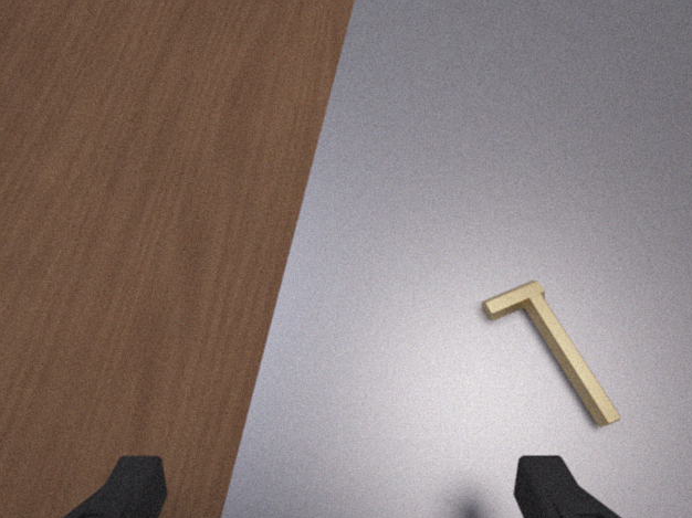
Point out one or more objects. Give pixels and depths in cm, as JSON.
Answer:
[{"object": "hex key", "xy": [557, 345], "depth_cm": 15.0}]

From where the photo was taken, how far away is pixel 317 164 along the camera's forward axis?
0.623ft

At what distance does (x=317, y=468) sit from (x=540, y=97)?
16.4 centimetres

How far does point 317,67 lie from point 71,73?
4.60 inches

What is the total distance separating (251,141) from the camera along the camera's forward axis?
0.197m

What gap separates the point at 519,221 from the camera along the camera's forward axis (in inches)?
6.89

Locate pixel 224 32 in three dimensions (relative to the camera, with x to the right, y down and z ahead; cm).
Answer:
(-5.8, -10.8, 22.5)

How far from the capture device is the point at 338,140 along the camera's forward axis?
0.194 m

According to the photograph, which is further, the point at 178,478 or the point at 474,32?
the point at 474,32

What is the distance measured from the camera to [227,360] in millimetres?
159

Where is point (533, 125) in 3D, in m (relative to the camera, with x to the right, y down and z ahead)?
(0.074, -0.053, 0.193)

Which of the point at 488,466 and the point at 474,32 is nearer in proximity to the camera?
the point at 488,466

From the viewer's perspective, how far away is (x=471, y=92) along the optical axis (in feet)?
0.661

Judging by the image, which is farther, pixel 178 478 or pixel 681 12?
pixel 681 12

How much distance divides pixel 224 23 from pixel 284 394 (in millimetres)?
178

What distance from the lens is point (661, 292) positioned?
0.531 feet

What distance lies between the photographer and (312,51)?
0.217m

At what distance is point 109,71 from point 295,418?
0.180 metres
